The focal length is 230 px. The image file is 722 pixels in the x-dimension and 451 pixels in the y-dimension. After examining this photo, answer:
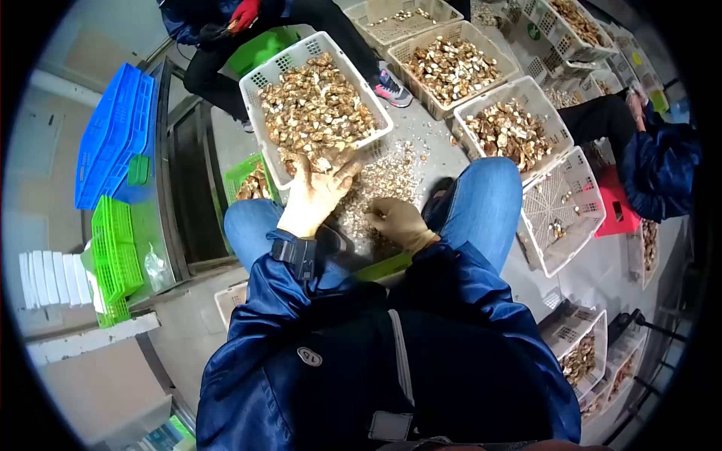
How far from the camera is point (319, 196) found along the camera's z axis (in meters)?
0.398

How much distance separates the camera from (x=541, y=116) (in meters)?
0.700

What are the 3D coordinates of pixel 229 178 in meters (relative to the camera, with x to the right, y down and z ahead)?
(-0.542, -0.169, 0.885)

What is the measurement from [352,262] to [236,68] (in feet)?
3.231

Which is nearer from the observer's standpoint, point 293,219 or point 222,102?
point 293,219

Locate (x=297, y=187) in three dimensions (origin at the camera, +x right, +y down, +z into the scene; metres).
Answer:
(-0.095, -0.050, 0.379)

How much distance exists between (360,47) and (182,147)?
992 millimetres

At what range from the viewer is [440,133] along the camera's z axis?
833 millimetres

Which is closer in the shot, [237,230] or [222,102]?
[237,230]

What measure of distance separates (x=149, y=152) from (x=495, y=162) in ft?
3.044

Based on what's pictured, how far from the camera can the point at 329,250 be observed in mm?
728

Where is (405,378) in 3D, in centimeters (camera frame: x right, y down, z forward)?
(4.7, 15.0, 17.4)

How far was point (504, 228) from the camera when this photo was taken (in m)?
0.345

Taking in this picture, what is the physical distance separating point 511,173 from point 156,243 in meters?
0.887

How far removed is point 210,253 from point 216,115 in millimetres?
730

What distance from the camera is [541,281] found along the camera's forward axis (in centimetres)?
70.7

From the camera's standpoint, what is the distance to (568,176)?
0.700m

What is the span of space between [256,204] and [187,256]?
0.756 m

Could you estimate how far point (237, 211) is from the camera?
440 mm

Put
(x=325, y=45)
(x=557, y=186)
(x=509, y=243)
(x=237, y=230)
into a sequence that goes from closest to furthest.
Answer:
(x=509, y=243)
(x=237, y=230)
(x=325, y=45)
(x=557, y=186)

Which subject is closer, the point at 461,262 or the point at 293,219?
the point at 461,262

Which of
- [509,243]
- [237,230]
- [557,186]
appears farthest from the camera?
[557,186]

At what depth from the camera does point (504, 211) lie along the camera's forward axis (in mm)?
340
